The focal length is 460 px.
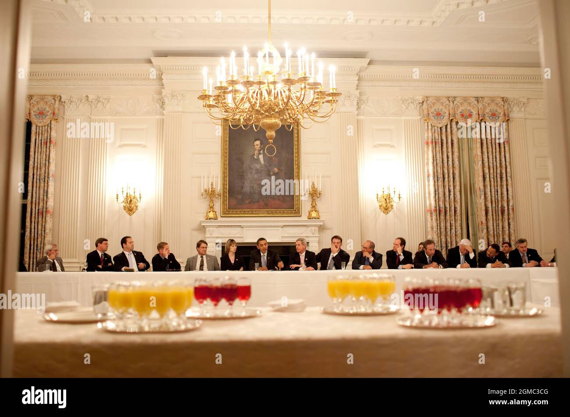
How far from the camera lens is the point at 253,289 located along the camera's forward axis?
4590 mm

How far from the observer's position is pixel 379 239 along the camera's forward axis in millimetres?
8875

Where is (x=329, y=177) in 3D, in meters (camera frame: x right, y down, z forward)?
(0.87, -0.59, 8.89)

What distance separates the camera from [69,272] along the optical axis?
498 cm

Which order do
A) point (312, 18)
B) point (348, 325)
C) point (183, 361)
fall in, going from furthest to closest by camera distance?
1. point (312, 18)
2. point (348, 325)
3. point (183, 361)

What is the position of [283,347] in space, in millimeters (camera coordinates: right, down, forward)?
(-5, 381, 1253)

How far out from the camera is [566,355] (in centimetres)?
132

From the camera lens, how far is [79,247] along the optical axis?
864 centimetres

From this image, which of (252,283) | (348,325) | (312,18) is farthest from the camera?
(312,18)

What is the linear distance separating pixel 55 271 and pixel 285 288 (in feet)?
13.5

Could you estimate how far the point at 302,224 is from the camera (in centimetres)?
857

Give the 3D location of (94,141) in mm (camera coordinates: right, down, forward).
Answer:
(-3739, -1309, 8953)

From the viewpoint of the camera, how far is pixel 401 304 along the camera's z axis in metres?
4.13

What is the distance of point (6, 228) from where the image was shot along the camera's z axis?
1341 millimetres

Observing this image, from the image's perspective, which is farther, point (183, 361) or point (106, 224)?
point (106, 224)

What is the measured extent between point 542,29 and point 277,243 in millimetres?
7254

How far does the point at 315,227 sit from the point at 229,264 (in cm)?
226

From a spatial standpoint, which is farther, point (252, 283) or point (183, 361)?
point (252, 283)

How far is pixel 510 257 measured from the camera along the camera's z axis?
7.34 m

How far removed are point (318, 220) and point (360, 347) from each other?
24.0 feet

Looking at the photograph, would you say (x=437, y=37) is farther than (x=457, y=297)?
Yes

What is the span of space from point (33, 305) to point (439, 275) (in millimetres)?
4100

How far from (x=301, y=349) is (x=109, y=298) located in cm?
62
